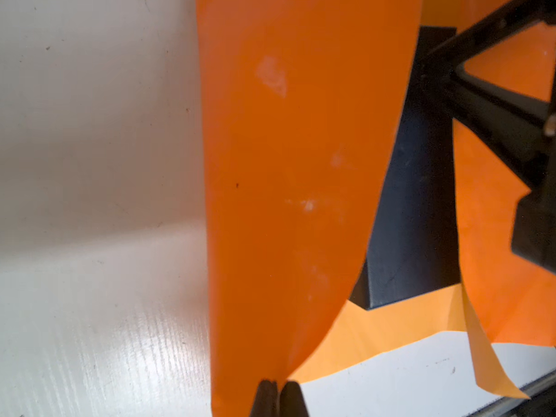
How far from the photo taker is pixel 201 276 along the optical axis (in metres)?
0.20

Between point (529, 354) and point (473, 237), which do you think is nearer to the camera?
point (473, 237)

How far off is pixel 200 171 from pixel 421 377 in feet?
0.82

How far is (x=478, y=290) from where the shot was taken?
0.20 metres

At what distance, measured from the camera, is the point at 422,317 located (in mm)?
256

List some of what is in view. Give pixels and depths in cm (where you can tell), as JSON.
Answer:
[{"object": "paper", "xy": [294, 166]}, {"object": "gift box", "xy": [412, 213], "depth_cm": 18.2}, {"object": "worktop", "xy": [9, 284], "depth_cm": 16.8}]

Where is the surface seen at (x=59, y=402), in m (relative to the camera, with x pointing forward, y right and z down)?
(0.177, -0.131, 0.109)

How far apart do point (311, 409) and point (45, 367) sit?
182mm

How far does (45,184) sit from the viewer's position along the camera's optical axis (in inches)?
6.80

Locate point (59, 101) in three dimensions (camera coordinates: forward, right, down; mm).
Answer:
(175, -122, -55)

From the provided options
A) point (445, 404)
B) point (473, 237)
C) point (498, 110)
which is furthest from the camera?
point (445, 404)

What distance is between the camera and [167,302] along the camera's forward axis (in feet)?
0.64

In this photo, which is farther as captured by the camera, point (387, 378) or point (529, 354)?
point (529, 354)

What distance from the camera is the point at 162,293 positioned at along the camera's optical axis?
0.19m

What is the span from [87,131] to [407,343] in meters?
0.28

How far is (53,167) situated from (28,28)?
69mm

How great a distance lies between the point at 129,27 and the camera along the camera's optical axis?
0.606ft

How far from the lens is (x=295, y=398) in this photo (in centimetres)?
8.1
